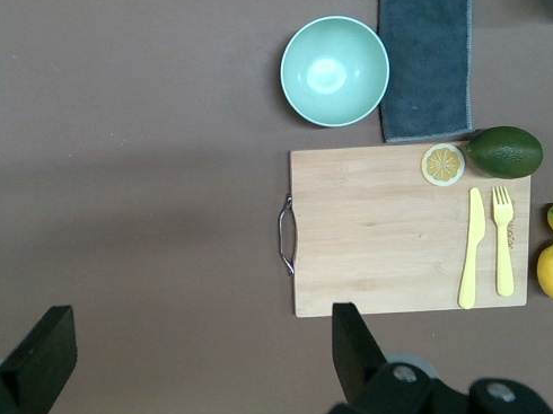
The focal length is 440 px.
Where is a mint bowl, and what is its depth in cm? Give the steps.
Pixel: (335, 62)
Edges: (335, 16), (335, 126)
Span in pixels = 126 - 16 = 110 px
Actual span ~ 13.6 cm
Distance = focal length * actual span / span in pixels = 440 * 13.6 / 110 = 54.4 cm
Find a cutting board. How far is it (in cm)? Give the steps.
Pixel: (380, 231)
Edges: (297, 233), (528, 222)
Span in pixels = sqrt((528 - 297)**2 + (233 - 222)**2) = 231 px
Actual span ~ 32.2 cm
Distance = focal length * actual span / span in pixels = 440 * 32.2 / 231 = 61.3 cm
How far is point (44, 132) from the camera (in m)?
0.588
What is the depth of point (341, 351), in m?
0.135
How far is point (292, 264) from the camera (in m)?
0.606
